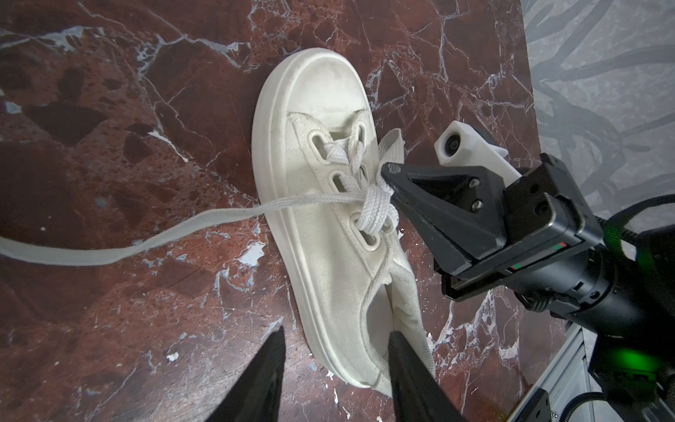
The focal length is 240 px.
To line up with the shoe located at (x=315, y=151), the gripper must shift left.
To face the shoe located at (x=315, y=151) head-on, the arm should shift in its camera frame up.
